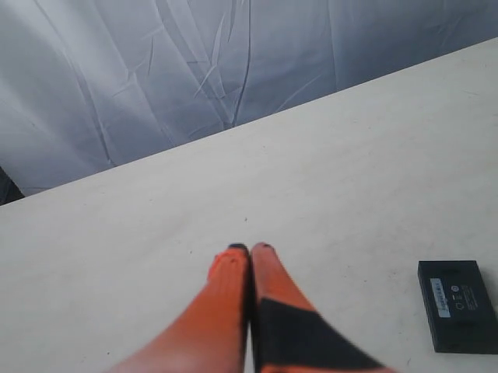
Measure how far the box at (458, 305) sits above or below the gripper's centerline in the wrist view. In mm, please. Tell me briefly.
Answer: Jog 168 millimeters down.
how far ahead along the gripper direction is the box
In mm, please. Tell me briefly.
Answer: About 187 millimeters, forward only.
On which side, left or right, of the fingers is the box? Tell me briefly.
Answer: Right, that's it.
